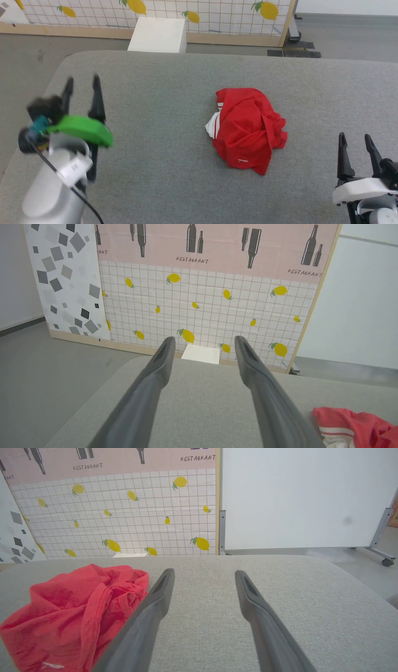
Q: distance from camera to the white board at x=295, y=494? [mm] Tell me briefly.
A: Close to 977 mm.
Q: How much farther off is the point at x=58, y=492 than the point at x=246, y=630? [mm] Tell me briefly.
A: 629 mm more distance.
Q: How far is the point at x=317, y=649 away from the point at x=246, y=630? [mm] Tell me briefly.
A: Just about 94 mm.
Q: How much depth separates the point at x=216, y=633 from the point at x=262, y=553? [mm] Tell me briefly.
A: Looks like 958 mm.
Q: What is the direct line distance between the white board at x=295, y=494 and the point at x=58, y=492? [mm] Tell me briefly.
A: I'd say 1447 mm.
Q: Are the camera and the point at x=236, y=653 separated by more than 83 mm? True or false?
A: true
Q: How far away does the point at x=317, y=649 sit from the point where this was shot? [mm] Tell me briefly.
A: Roughly 200 mm from the viewpoint.
